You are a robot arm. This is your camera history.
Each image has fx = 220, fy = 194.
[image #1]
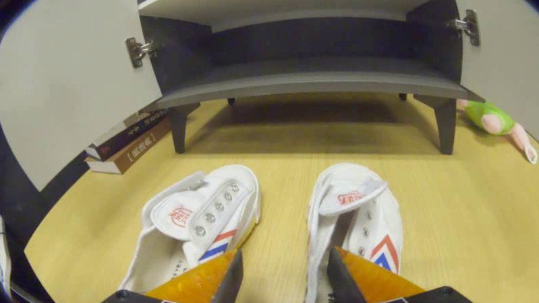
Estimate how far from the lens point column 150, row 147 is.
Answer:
about 0.432 m
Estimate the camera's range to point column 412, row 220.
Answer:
about 0.179 m
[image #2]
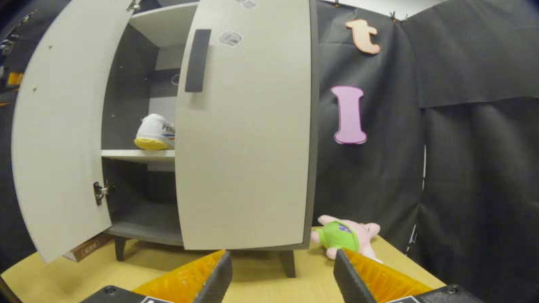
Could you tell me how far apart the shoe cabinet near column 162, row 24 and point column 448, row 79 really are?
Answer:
about 1.163 m
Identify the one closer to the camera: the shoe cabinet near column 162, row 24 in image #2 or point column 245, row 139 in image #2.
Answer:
point column 245, row 139 in image #2
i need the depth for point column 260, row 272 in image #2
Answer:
about 0.440 m
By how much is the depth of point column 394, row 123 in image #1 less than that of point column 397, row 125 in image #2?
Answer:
0.568 m
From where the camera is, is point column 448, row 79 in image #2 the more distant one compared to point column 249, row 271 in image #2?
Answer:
yes
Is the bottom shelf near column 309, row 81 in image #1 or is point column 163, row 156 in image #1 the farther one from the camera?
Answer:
point column 163, row 156 in image #1
